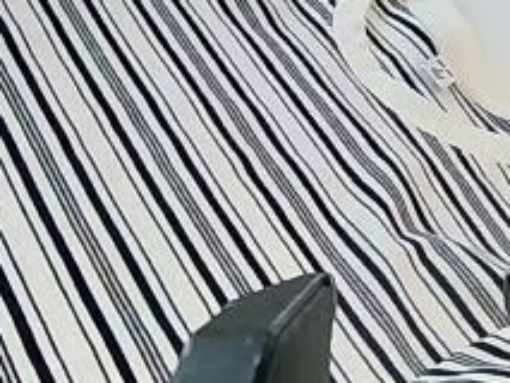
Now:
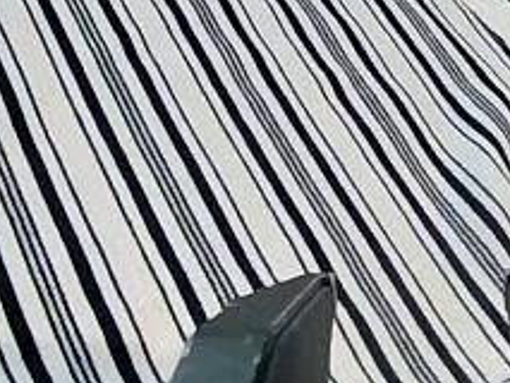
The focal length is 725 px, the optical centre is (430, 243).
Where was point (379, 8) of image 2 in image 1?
[287, 94]
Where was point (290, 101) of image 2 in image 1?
[207, 181]
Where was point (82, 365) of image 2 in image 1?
out of view
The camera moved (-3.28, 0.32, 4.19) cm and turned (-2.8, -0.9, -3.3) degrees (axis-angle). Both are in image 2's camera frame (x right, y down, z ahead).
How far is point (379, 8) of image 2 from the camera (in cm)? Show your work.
Same point in image 1: (287, 94)
Lens distortion: small
Corrected for the turn = (287, 94) rotated by (2.8, 0.9, 3.3) degrees = (307, 49)
Shift in x = 307 - 379 = -72 px
Pixels from centre = 307 - 430 = -123 px
Depth = (focal length × move right - pixels from centre × move ahead) / shift = (725 × (-3.28) - (-123) × 4.19) / (-72) = (-2378 - (-515.37)) / (-72) = -1862.63 / (-72) = 25.9 cm
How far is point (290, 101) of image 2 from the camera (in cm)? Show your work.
Same point in image 1: (207, 181)
Lens distortion: small
Corrected for the turn = (207, 181) rotated by (2.8, 0.9, 3.3) degrees = (223, 133)
Shift in x = 223 - 290 = -67 px
Pixels from centre = 223 - 430 = -207 px
Depth = (focal length × move right - pixels from centre × move ahead) / shift = (725 × (-3.28) - (-207) × 4.19) / (-67) = (-2378 - (-867.33)) / (-67) = -1510.67 / (-67) = 22.5 cm
